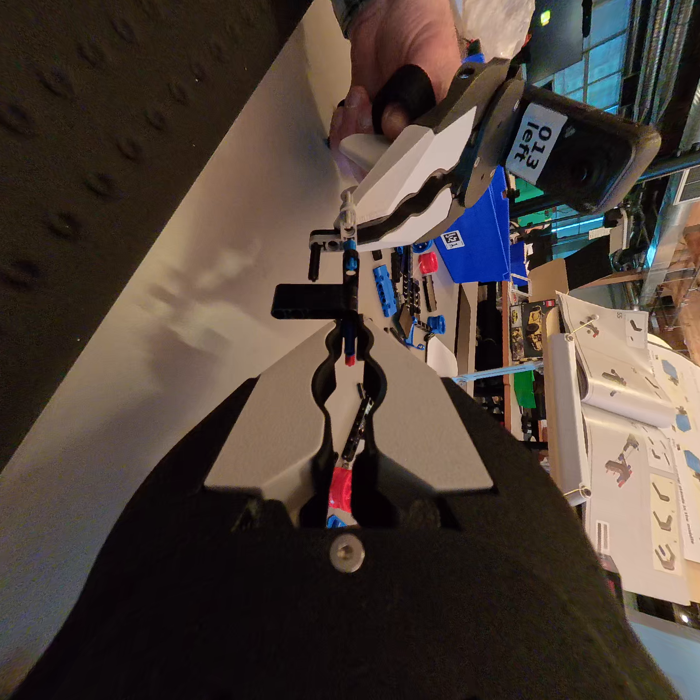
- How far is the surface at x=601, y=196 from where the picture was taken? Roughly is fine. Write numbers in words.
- Seventeen centimetres.
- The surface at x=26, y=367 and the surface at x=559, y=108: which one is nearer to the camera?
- The surface at x=26, y=367.
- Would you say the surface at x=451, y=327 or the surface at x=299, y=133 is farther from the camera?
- The surface at x=451, y=327.
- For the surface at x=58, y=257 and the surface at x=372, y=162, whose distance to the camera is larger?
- The surface at x=372, y=162.
